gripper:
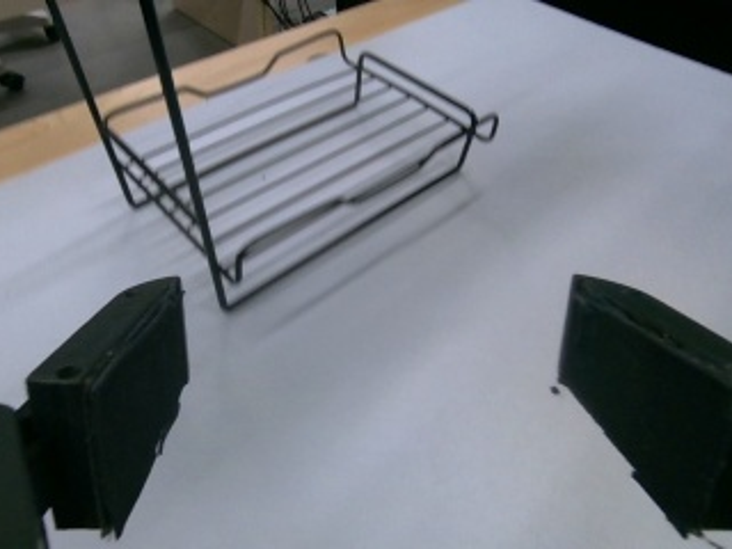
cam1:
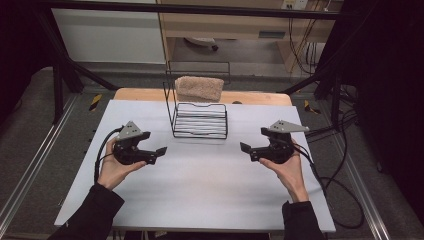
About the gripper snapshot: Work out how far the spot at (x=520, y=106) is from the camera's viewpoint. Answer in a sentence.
It's about 421 mm away.
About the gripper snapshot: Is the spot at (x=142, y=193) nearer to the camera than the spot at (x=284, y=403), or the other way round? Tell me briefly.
The spot at (x=284, y=403), it seems.
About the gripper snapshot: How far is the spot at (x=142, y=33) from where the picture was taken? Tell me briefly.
About 1719 mm.
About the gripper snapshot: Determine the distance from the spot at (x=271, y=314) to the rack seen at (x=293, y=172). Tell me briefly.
120 mm or so.
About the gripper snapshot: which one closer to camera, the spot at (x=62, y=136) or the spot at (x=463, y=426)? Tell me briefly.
The spot at (x=463, y=426).
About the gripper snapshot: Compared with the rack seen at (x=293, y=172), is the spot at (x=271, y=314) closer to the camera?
yep
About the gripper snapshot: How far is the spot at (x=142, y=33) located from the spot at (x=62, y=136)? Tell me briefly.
Roughly 1656 mm.
